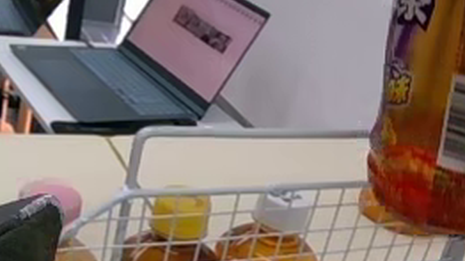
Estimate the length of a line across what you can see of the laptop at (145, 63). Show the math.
Real size ≈ 36.4 cm
Opposite edges: (63, 106), (256, 7)
Size in pixels = sqrt((256 - 63)^2 + (106 - 7)^2) = 217 px
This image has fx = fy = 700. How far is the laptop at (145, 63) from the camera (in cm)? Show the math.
Distance from the camera = focal length * real size / size in pixels = 700 * 36.4 / 217 = 117.4 cm
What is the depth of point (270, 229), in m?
0.38
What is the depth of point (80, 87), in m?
1.13
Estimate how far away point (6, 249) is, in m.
0.08
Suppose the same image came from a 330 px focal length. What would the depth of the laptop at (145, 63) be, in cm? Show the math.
Distance from the camera = focal length * real size / size in pixels = 330 * 36.4 / 217 = 55.4 cm
